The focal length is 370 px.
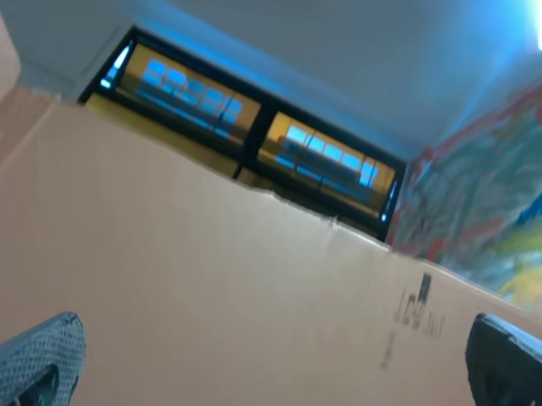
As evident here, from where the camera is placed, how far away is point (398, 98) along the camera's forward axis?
6.389 feet

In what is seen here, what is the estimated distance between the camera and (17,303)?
394mm

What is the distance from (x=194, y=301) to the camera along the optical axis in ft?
1.463

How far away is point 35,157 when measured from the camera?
446mm

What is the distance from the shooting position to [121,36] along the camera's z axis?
217.1 cm

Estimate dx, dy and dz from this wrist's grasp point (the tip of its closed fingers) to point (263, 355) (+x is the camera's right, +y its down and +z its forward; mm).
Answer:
(-8, 153, 352)

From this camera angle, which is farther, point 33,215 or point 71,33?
point 71,33

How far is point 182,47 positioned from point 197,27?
0.188m

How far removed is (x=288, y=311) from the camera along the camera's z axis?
18.48 inches

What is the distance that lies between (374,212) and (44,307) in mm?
2064

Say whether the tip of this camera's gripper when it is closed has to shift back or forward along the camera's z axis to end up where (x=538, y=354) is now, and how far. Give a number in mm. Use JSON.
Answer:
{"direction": "back", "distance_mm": 26}

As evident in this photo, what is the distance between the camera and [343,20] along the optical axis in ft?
5.593

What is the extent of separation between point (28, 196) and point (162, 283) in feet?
0.614

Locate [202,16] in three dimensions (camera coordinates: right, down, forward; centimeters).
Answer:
(-37.9, -103.7, 202.7)

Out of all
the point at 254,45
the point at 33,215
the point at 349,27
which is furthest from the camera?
the point at 254,45

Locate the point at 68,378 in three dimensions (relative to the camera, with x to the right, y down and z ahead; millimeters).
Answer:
(-47, 41, 85)

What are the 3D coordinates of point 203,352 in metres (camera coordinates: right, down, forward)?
(-0.079, 0.177, 0.432)

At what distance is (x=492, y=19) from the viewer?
141.6 centimetres

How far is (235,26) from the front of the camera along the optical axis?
6.533 ft

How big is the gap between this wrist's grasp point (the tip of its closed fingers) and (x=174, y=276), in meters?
0.377

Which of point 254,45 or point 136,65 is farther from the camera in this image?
point 136,65

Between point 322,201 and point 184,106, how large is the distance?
1002mm

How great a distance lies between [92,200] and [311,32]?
167.7cm

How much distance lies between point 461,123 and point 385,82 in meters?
0.431

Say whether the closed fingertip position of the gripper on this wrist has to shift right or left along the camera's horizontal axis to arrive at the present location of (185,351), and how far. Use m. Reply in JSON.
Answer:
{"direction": "left", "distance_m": 0.099}

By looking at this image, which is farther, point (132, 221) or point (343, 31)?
point (343, 31)

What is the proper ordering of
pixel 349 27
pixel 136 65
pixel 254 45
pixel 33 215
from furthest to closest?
pixel 136 65 → pixel 254 45 → pixel 349 27 → pixel 33 215
